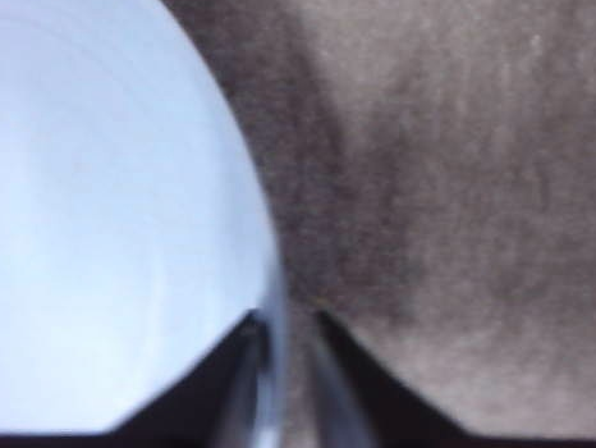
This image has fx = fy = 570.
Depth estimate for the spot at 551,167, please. 11.7 centimetres
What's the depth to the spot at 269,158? 13.7 centimetres
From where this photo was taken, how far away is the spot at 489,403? 13.0 centimetres
